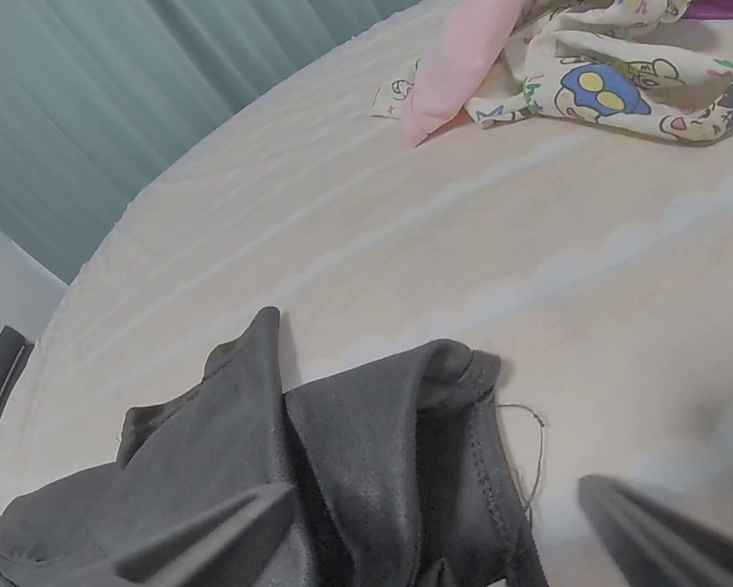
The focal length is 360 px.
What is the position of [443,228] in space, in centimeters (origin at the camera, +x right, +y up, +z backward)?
(3.7, 3.1, -17.0)

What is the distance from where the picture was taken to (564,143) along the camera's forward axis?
0.160 metres

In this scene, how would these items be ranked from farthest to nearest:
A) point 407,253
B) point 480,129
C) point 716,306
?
point 480,129
point 407,253
point 716,306

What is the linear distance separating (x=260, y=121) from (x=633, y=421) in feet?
2.469

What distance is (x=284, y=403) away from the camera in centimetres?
14.4

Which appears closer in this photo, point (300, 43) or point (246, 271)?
point (246, 271)

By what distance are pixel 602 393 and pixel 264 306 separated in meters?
0.185

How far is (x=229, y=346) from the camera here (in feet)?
0.666

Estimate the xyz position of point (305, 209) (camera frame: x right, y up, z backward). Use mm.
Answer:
(-46, 63, -270)

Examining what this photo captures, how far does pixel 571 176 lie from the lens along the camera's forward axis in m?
0.145

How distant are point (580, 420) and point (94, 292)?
0.820 meters

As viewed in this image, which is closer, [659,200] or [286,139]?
[659,200]

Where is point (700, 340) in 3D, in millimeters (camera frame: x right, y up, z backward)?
(98, -13, -78)

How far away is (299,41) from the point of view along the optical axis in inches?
47.47

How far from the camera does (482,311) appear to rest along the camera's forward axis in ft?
0.426

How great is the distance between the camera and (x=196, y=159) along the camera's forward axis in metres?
0.858

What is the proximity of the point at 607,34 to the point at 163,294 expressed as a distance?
1.366 ft

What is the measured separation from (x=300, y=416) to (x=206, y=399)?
0.252 ft

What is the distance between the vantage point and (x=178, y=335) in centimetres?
26.8

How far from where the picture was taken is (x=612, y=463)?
0.252ft

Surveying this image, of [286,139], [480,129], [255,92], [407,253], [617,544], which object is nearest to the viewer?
[617,544]

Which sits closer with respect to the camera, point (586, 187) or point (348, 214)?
point (586, 187)

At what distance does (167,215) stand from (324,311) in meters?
0.553
